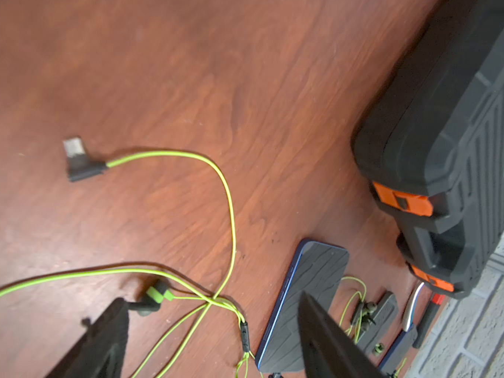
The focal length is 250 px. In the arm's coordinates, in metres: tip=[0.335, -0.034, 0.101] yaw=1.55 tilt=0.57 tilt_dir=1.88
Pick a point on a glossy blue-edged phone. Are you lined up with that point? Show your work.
Glossy blue-edged phone: at (320, 261)
Spot straight below the gripper: (148, 209)
Error right in the image: about 0.178 m
Error up in the image: about -0.101 m
Image right, in the arm's axes = (cos(yaw), sin(yaw)) = (cos(1.55), sin(1.55)) = (0.021, 1.000)
Image up, in the arm's axes = (-sin(yaw), cos(yaw)) = (-1.000, 0.021)
Move = error right * image right + error up * image up = 0.178 * (0.021, 1.000) + (-0.101) * (-1.000, 0.021) = (0.105, 0.176) m
Goal = tip + move = (0.335, -0.034) + (0.105, 0.176) = (0.440, 0.142) m
Length of the move = sqrt(0.105^2 + 0.176^2) = 0.205 m
Lined up (within 0.02 m)? 0.205 >= 0.02, so no
